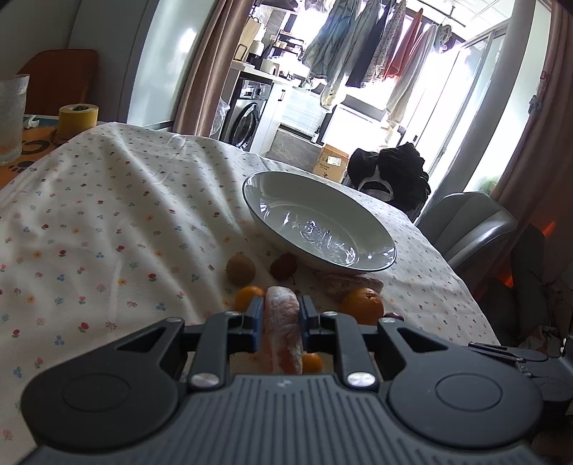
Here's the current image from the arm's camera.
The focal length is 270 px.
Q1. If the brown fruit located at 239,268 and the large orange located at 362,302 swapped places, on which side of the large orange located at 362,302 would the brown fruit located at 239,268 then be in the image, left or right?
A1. right

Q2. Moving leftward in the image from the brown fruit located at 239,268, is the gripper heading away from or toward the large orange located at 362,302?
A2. away from

